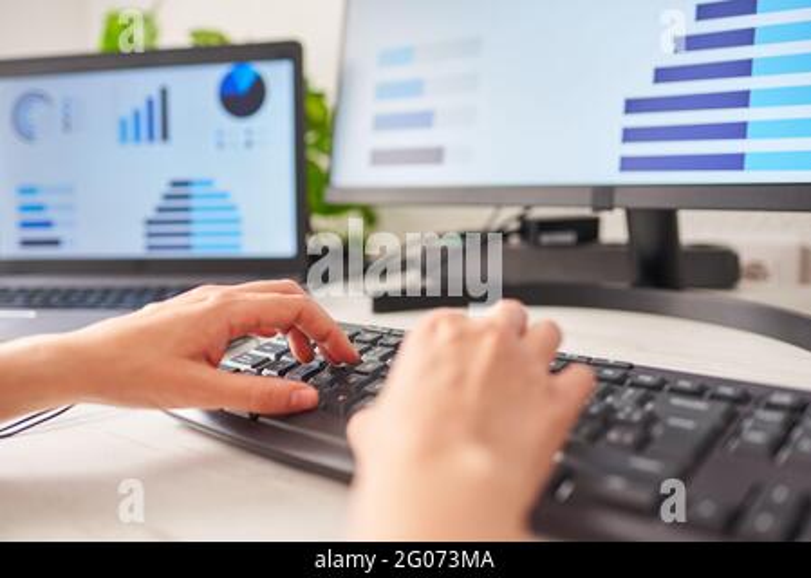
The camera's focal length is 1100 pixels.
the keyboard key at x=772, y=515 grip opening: 0.7 inches.
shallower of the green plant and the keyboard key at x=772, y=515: The keyboard key.
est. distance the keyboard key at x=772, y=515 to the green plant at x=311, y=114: 28.1 inches.
